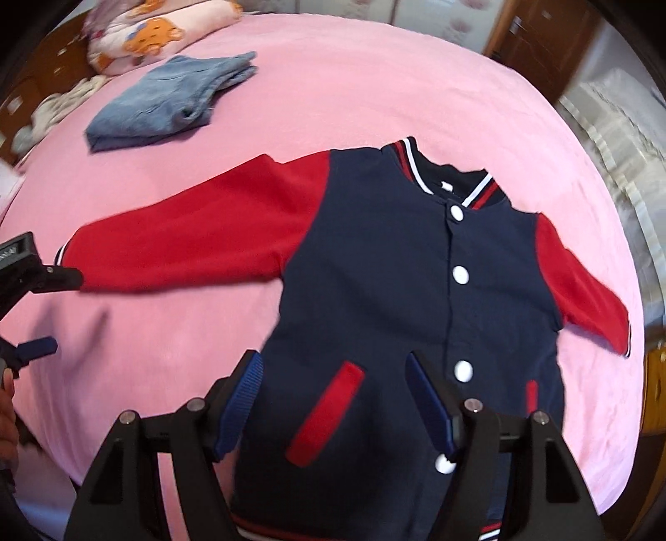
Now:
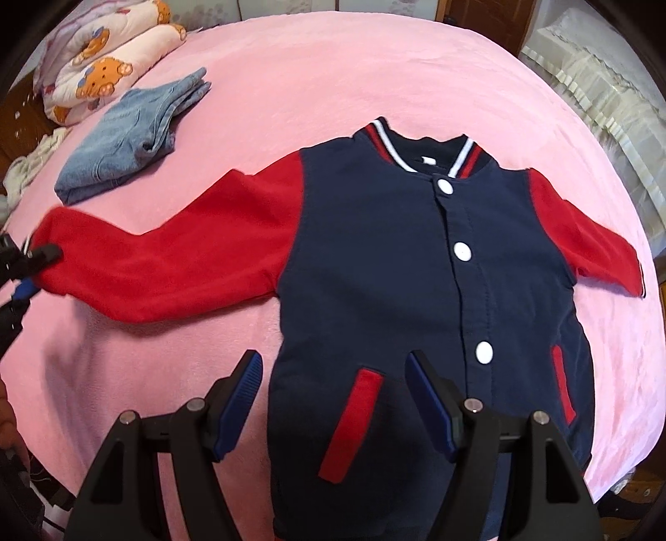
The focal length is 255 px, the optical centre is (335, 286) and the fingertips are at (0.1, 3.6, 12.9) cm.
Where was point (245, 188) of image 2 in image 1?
[272, 174]
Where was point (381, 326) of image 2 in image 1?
[372, 326]
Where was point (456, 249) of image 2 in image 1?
[455, 271]
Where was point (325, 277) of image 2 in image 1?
[330, 270]
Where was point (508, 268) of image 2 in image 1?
[500, 299]
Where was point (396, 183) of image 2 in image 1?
[412, 200]
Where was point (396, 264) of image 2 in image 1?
[397, 272]
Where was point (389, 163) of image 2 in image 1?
[410, 181]
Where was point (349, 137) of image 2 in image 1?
[378, 149]
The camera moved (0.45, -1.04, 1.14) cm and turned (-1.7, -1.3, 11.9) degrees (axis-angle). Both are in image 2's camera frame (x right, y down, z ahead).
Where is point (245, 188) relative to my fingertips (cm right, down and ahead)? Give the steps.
In image 1: (272, 174)
Lens distortion: significant, but it mostly cancels in the depth
Without the rotation = (272, 174) rotated by (1.7, 1.3, -11.9) degrees = (255, 181)
Parallax in x = 255 - 245 = 10 px
Pixels from centre = 255 - 335 = -80 px
Depth = (focal length × move right - pixels from centre × move ahead) / parallax = (255 × 0.45 - (-80) × 1.14) / 10 = (114.75 - (-91.2)) / 10 = 205.95 / 10 = 20.6 cm
Right of the camera ≈ -8.0 cm
Down from the camera ≈ -8.7 cm
From the fingertips = (right, down, depth) - fingertips = (-8.0, -8.7, 20.6) - (0.1, 3.6, 12.9) = (-8.1, -12.3, 7.7) cm
Would the fingertips close on that exact spot? no
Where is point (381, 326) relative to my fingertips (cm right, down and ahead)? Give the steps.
In image 1: (372, 326)
Lens distortion: small
Without the rotation = (372, 326) rotated by (1.7, 1.3, -11.9) degrees = (384, 309)
Parallax in y = 309 - 326 = -17 px
Pixels from centre = 309 - 286 = 23 px
Depth = (focal length × move down - pixels from centre × move ahead) / parallax = (255 × (-1.04) - 23 × 1.14) / (-17) = (-265.2 - 26.22) / (-17) = -291.42 / (-17) = 17.1 cm
Right of the camera ≈ 3.2 cm
Down from the camera ≈ 2.8 cm
From the fingertips = (right, down, depth) - fingertips = (3.2, 2.8, 17.1) - (0.1, 3.6, 12.9) = (3.1, -0.8, 4.2) cm
Would the fingertips close on that exact spot? no
